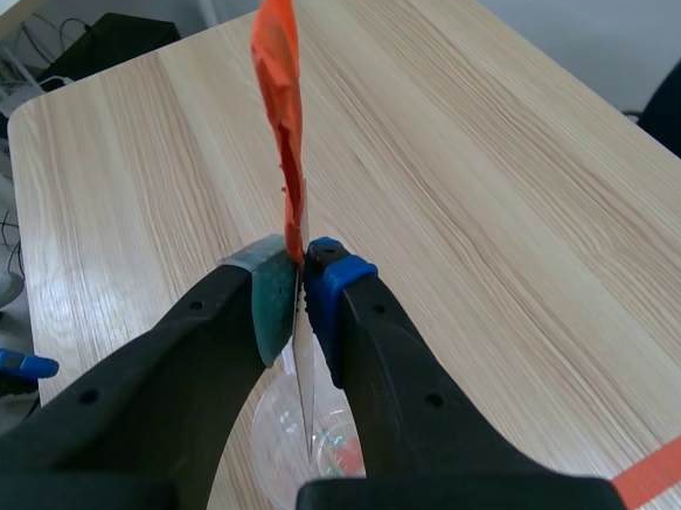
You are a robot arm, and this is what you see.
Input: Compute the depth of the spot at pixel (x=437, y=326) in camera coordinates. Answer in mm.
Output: 373
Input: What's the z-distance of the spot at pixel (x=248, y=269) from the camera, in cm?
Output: 10.2
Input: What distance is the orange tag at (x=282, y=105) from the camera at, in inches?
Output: 3.4
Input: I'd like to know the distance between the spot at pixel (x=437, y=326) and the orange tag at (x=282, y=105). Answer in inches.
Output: 12.3
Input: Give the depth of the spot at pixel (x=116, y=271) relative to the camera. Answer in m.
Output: 0.431
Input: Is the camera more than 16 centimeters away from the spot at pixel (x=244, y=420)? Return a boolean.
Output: true
